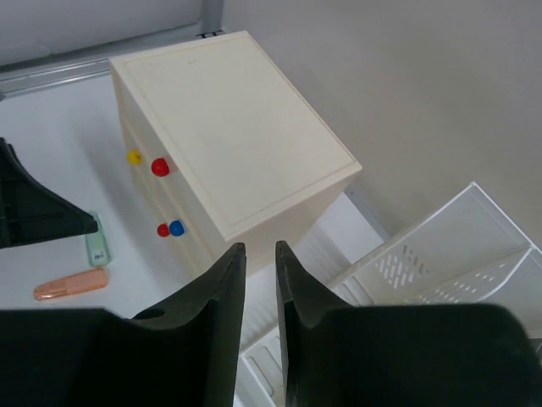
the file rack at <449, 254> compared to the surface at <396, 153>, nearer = file rack at <449, 254>
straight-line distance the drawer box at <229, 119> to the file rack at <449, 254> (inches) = 11.4
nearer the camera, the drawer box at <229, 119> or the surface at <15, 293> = drawer box at <229, 119>
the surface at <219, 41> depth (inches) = 15.3
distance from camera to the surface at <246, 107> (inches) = 13.8
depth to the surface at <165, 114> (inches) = 12.6
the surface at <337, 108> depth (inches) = 23.6
